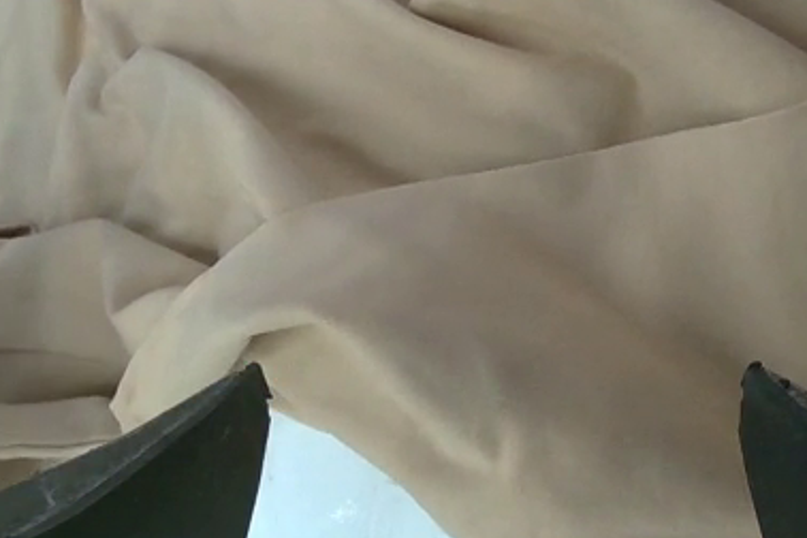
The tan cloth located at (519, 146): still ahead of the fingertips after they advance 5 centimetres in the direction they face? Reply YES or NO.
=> YES
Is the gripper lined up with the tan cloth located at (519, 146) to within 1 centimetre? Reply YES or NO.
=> NO
